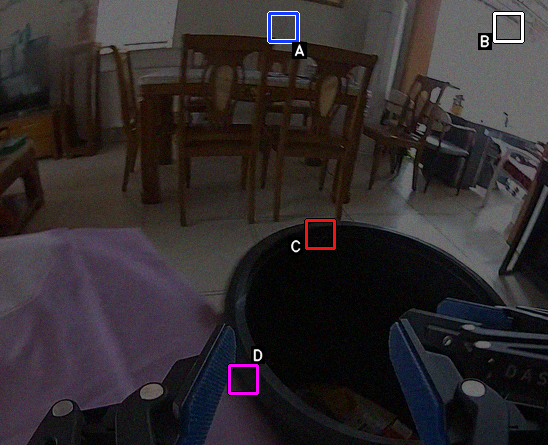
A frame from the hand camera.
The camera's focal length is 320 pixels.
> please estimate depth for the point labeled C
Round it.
Measured from the camera, the point labeled C is 35 cm away.
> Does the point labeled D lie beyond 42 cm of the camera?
No
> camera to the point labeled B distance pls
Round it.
The picture puts the point labeled B at a depth of 294 cm.
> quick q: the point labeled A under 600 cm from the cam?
Yes
